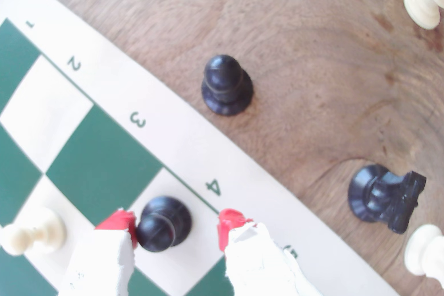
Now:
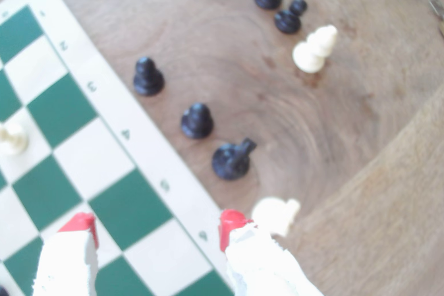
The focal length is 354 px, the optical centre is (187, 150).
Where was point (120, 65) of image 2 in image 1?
[172, 72]
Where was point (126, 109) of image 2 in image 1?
[203, 142]
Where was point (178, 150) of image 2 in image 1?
[299, 188]
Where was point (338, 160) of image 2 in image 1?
out of view
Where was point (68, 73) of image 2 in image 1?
[94, 106]
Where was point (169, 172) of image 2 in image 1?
[293, 225]
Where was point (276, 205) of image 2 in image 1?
[434, 237]
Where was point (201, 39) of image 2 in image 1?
[285, 3]
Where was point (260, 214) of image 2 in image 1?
[414, 250]
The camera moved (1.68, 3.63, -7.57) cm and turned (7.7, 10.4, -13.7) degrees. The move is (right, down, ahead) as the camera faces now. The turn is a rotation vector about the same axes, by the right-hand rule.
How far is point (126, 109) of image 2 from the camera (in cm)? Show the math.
Same point in image 1: (203, 142)
Lens distortion: small
Corrected for the turn = (203, 142) rotated by (-7.7, -10.4, 13.7) degrees = (135, 186)
Disparity in y = 186 - 109 = 77 px
Pixels from centre = 186 - 150 = 36 px
Depth = (focal length · move down - pixels from centre · move ahead) / disparity = (354 · 3.63 - 36 · (-7.57)) / 77 = (1285.02 - (-272.52)) / 77 = 1557.54 / 77 = 20.2 cm
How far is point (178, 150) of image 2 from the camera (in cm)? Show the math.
Same point in image 1: (299, 188)
Lens distortion: too large to triangulate
Depth ≈ 19.7 cm
